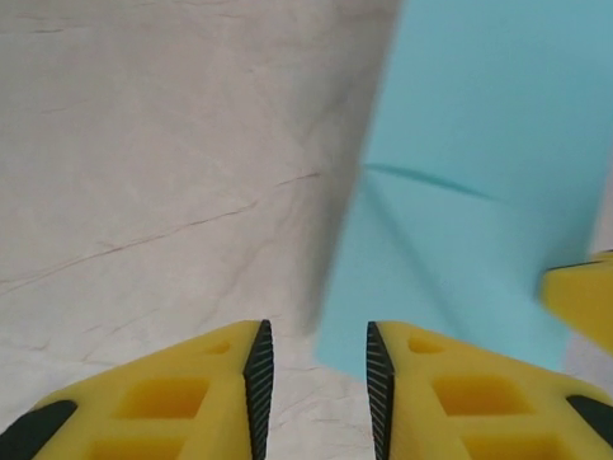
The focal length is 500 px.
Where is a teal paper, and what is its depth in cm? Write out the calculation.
Pixel: (490, 144)
Opposite edges: (364, 147), (598, 203)
Apparent size = sqrt((598 - 364)^2 + (203 - 147)^2) = 241 px
True size ≈ 9.5 cm
Depth = focal length * true size / apparent size = 500 * 9.5 / 241 = 19.7 cm
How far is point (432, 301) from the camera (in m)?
0.202
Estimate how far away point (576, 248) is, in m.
0.195
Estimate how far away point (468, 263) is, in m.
0.199
